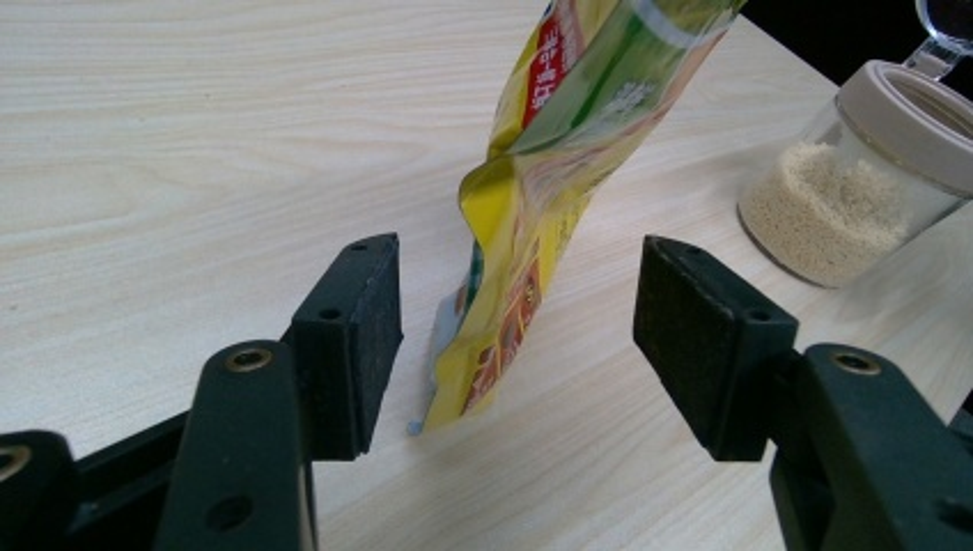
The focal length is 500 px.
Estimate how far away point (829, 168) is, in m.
0.246
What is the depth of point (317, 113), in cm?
23.5
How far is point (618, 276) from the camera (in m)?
0.230
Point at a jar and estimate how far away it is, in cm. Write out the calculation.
Pixel: (870, 177)
Edge pixels: (811, 123), (922, 229)
Size in pixels = √((922 - 811)² + (229 - 123)²) = 153 px
True size ≈ 7.3 cm
Distance = focal length × true size / size in pixels = 500 × 7.3 / 153 = 23.9 cm
